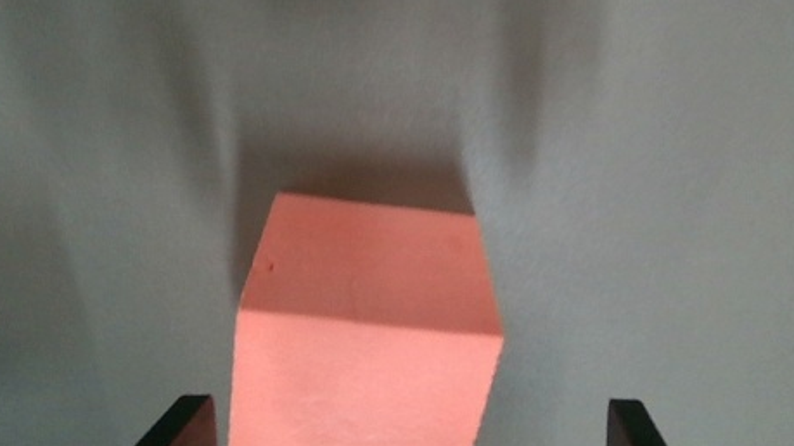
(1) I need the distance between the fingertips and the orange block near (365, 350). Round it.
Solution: 3 cm
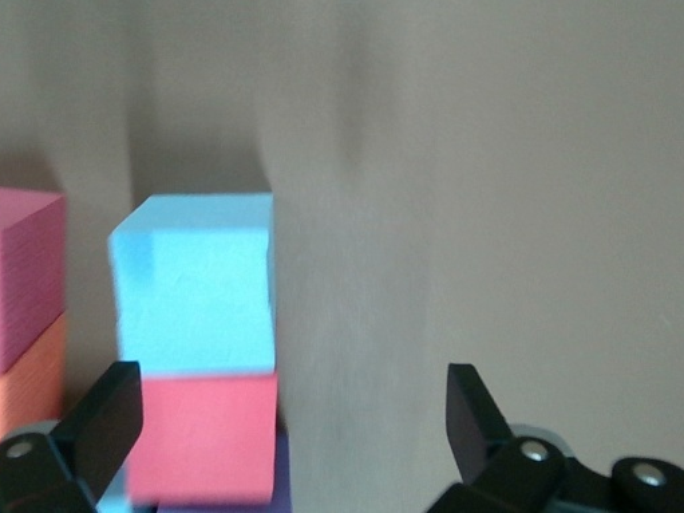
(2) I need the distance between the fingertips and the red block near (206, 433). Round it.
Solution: 6 cm
